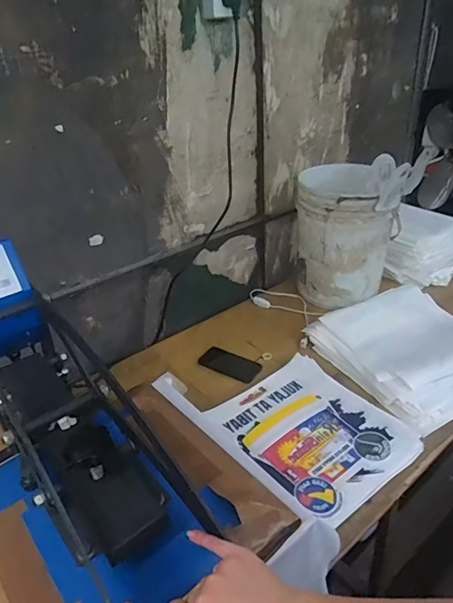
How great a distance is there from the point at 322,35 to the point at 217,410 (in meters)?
1.063

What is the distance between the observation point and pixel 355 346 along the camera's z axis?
119.6 cm

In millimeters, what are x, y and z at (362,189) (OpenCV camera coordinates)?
(393, -322, 1296)

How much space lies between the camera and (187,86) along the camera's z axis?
1.107 m

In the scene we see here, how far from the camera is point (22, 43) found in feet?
2.819

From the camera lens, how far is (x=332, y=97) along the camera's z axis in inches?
56.04

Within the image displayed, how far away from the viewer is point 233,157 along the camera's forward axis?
1.290m

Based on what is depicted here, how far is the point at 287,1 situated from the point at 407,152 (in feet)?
2.631

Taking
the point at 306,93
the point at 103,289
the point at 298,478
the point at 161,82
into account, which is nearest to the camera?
the point at 298,478

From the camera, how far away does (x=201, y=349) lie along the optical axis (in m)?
1.275

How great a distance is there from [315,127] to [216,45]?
47.7 cm

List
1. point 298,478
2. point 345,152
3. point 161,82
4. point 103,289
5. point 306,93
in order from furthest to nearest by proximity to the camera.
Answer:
point 345,152
point 306,93
point 103,289
point 161,82
point 298,478

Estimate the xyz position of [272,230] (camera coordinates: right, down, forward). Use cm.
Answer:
(15.8, -24.3, 153.2)

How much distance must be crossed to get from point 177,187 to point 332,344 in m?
0.596

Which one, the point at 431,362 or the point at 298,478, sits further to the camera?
the point at 431,362

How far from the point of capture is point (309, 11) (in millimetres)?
1209

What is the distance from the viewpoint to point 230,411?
41.25 inches

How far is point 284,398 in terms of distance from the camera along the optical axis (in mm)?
1071

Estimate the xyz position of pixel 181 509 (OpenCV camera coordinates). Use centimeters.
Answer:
(-5.5, 25.9, 55.7)

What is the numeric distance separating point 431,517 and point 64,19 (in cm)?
183.1

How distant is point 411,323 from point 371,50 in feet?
2.913

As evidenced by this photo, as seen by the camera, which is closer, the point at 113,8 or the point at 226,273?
the point at 113,8

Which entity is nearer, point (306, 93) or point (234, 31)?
point (234, 31)
